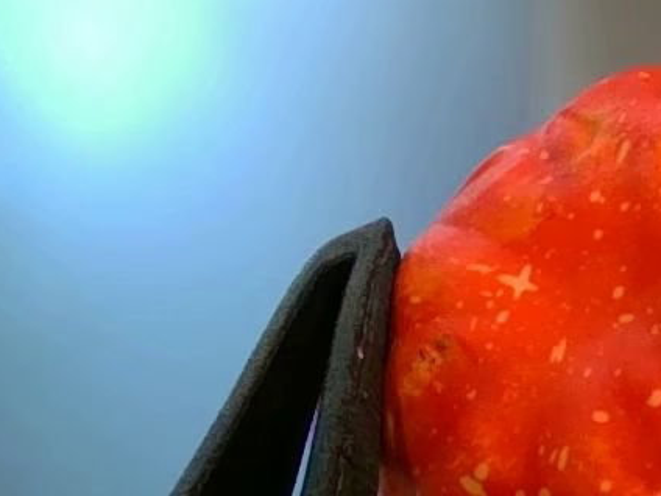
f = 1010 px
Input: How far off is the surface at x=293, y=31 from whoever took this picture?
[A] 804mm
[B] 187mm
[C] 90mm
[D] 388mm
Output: A
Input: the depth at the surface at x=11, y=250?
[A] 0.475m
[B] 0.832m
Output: B
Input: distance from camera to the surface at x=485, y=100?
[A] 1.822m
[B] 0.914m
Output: B
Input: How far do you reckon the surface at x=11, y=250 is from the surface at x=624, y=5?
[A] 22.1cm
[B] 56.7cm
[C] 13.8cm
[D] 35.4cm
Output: B
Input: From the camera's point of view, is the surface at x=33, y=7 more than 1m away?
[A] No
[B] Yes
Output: A
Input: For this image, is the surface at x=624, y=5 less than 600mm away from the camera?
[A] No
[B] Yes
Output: A
